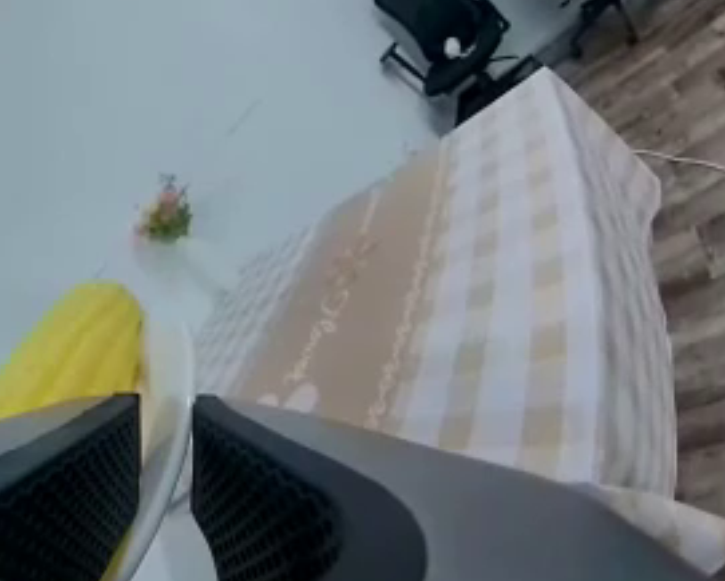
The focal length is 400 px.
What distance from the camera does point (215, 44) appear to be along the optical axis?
1.356 meters

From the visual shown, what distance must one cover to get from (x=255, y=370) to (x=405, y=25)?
237.7 cm

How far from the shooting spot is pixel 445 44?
2.210m

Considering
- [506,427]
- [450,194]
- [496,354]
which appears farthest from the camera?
[450,194]

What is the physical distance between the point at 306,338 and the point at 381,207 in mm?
284

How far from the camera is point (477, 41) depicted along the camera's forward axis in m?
1.988

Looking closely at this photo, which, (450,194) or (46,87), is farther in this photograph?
(46,87)

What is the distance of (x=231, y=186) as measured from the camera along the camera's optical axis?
123.2 centimetres

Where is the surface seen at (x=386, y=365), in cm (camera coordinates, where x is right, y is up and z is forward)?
(2.7, -8.1, 47.5)

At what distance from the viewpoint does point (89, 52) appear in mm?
956

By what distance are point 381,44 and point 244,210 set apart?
1.685 meters

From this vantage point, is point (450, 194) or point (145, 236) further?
point (145, 236)

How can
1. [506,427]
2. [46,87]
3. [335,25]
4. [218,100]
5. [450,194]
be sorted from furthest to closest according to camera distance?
[335,25], [218,100], [46,87], [450,194], [506,427]

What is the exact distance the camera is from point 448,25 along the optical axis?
2.188m

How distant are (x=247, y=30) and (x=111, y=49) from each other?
2.274 ft

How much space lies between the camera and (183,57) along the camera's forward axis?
1226mm

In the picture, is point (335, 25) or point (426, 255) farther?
point (335, 25)

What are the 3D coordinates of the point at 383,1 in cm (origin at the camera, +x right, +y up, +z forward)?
(26.8, 171.5, 221.8)

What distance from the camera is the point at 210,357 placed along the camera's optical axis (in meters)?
0.861

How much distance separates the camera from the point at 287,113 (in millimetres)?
1520

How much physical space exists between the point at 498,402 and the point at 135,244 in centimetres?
95.5

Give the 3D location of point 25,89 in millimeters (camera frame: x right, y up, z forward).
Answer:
(-930, 565, 783)

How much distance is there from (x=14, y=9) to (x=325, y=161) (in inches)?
51.71
